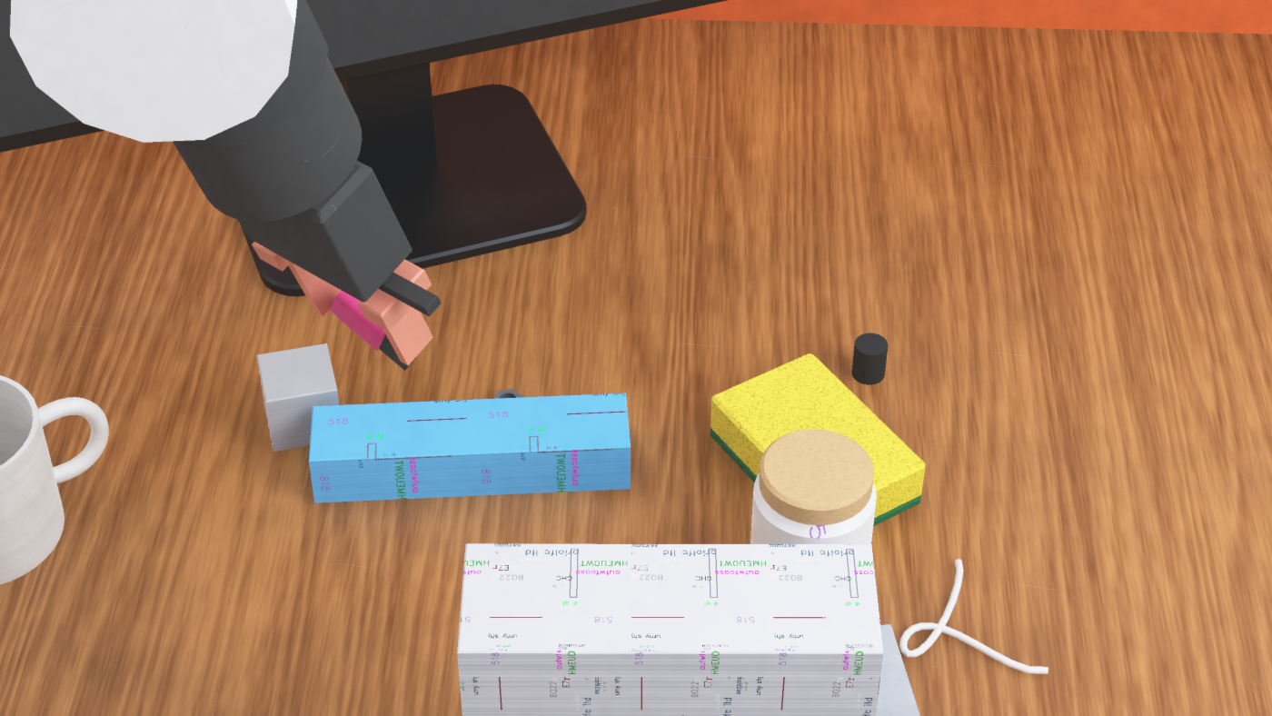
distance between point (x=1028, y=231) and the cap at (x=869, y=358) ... 0.19 metres
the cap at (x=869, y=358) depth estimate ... 1.31 metres
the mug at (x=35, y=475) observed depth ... 1.19 metres
